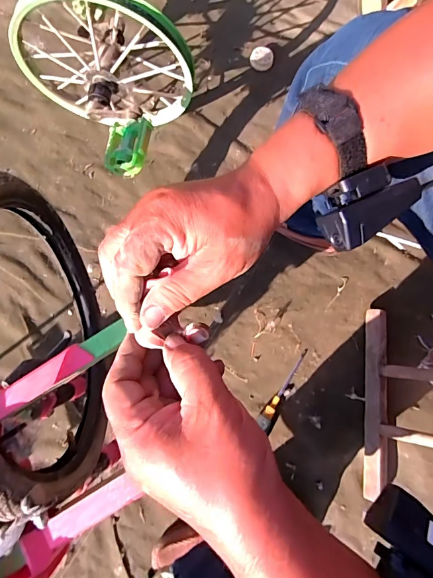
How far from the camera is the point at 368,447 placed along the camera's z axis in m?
0.706

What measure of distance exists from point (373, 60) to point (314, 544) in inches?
11.52

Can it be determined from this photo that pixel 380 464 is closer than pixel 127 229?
No

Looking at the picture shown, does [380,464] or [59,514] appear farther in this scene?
[380,464]

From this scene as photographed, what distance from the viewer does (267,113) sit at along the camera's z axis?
83.4 centimetres

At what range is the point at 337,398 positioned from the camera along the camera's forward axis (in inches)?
28.93

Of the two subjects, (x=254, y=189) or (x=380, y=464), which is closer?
(x=254, y=189)

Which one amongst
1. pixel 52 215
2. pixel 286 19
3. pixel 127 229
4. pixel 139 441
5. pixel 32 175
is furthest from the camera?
pixel 286 19

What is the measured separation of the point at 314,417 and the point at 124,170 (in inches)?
21.51

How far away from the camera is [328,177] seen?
0.254 metres

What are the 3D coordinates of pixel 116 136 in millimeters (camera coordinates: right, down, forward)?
(-163, -247, 575)

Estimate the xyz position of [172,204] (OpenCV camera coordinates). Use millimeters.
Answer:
(-28, -53, 225)

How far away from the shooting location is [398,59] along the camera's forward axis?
23.8 centimetres

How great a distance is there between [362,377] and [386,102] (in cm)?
59.9

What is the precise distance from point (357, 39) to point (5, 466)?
0.464 metres

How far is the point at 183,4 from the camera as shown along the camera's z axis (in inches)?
33.24

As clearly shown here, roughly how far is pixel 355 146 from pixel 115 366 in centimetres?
21.6

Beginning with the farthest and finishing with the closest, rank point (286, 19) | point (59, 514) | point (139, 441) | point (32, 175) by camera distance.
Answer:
point (286, 19), point (32, 175), point (59, 514), point (139, 441)

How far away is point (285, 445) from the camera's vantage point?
0.707m

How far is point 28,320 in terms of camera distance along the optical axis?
0.687m

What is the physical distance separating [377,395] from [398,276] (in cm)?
23.5

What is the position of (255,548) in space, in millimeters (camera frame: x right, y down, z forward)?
(19, 128, 204)

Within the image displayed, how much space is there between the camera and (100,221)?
0.738m
